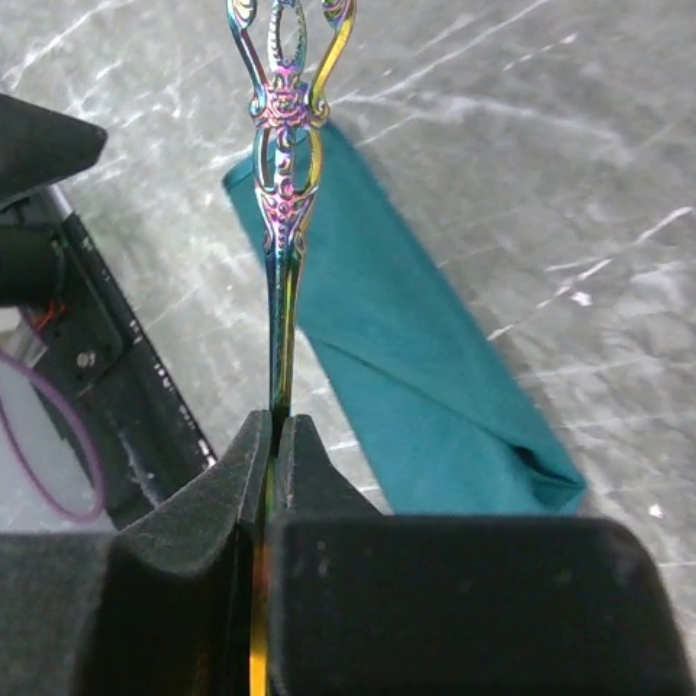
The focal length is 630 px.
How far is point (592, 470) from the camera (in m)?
0.33
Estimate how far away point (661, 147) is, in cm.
29.5
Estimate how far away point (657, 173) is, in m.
0.30
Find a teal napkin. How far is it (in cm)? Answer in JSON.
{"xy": [466, 456], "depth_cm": 32.7}
